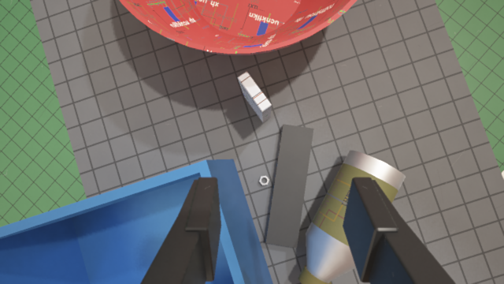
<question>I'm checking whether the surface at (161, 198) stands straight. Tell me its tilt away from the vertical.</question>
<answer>About 90 degrees.</answer>
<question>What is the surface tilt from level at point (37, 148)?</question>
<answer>About 0 degrees.</answer>
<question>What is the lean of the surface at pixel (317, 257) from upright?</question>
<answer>About 44 degrees.</answer>
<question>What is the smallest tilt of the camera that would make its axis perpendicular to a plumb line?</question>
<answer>About 86 degrees.</answer>
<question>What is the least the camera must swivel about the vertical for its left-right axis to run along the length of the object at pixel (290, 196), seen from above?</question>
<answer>About 81 degrees.</answer>
